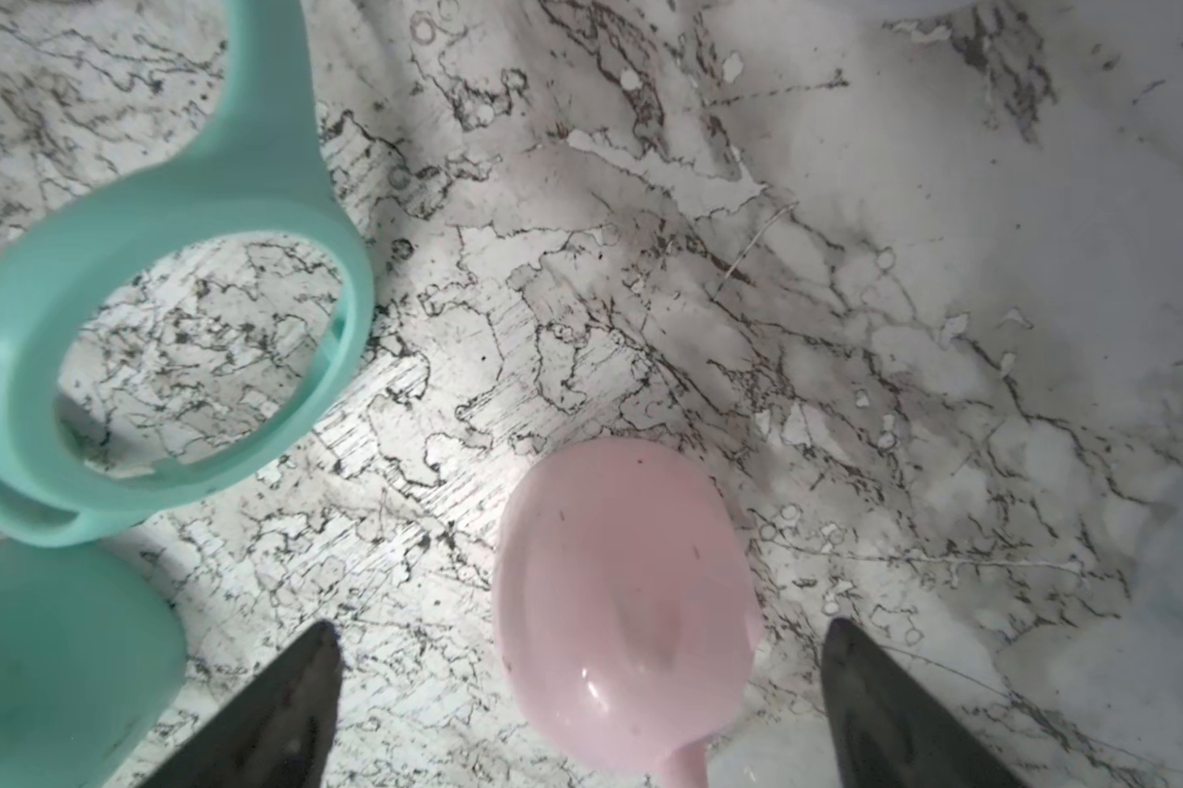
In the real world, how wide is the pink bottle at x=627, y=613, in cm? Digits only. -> 5.8
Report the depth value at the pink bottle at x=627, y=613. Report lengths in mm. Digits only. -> 107
